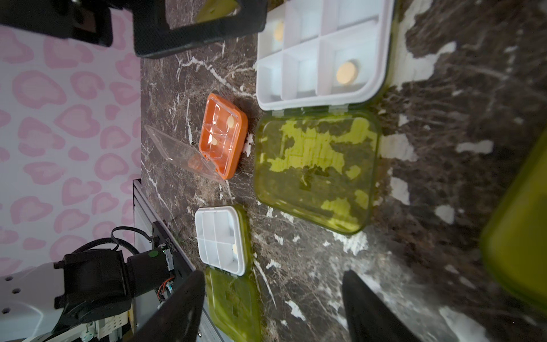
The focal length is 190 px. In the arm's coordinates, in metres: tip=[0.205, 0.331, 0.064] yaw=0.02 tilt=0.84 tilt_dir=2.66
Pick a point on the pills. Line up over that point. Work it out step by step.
Pills: at (346, 72)
Going straight down, the gripper lands at: (329, 242)
Error right in the image ~ 0.011 m
Error up in the image ~ 0.103 m
Image right, in the arm's axes = (cos(yaw), sin(yaw)) = (cos(0.02), sin(0.02)) = (1.000, 0.020)
Image up, in the arm's axes = (-sin(yaw), cos(yaw)) = (-0.020, 1.000)
Move = error right * image right + error up * image up = 0.011 * (1.000, 0.020) + 0.103 * (-0.020, 1.000) = (0.009, 0.103) m
New position = tip + move = (0.205, 0.331) + (0.009, 0.103) = (0.214, 0.434) m
Length of the move = sqrt(0.009**2 + 0.103**2) = 0.103 m
Lined up before the move (within 0.02 m)? 0.103 >= 0.02, so no
